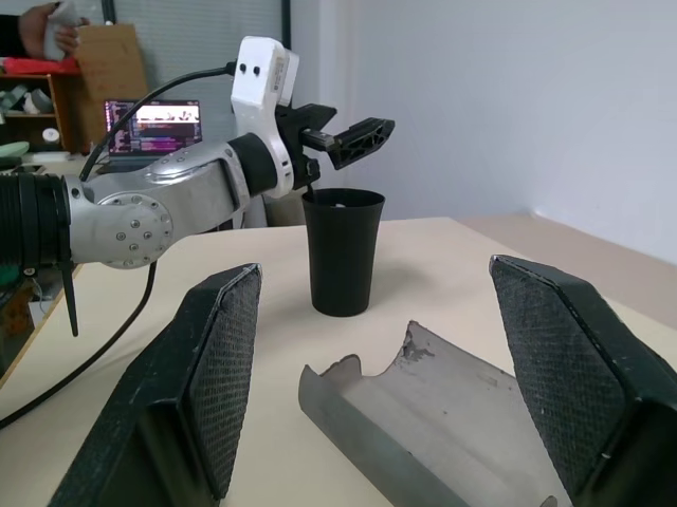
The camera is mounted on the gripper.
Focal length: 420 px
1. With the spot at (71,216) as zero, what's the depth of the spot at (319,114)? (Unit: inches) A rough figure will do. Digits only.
4
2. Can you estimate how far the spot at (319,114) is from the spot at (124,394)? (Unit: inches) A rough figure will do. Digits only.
12
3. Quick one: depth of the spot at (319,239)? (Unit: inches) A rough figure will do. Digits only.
15
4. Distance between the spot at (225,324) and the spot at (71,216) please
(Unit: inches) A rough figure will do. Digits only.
9
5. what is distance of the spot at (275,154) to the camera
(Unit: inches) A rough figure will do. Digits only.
12
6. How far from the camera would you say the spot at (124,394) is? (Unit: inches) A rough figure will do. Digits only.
2
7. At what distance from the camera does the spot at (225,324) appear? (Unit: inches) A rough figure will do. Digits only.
3
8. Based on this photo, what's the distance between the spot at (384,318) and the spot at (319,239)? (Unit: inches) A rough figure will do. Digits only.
4
